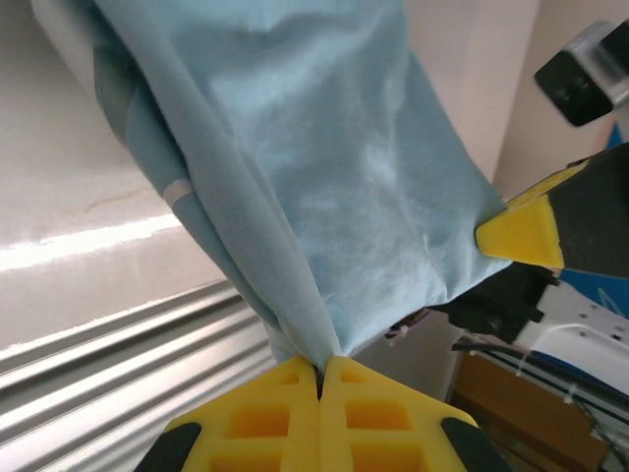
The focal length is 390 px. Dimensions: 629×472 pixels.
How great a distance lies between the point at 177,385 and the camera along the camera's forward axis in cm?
26.9

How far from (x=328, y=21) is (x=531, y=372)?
2.286 ft

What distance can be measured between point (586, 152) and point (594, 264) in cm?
53.4

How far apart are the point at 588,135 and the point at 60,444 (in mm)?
728

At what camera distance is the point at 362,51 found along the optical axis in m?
0.20

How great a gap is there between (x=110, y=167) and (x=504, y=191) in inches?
26.40

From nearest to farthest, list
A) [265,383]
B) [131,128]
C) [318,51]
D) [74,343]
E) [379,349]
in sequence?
[265,383]
[131,128]
[318,51]
[74,343]
[379,349]

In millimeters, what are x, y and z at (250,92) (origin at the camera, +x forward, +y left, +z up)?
(157, 26, 58)

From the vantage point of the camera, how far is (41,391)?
0.20m

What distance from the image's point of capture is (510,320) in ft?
1.23

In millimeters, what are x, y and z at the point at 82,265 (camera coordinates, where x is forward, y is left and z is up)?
(195, 119, -15)

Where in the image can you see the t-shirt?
[333, 198]

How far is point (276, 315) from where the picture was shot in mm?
92

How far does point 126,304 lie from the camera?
22.0cm

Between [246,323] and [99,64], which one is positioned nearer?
[99,64]

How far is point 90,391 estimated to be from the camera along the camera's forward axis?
221 millimetres

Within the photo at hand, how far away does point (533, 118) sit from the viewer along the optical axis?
2.065ft

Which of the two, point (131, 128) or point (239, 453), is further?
point (131, 128)
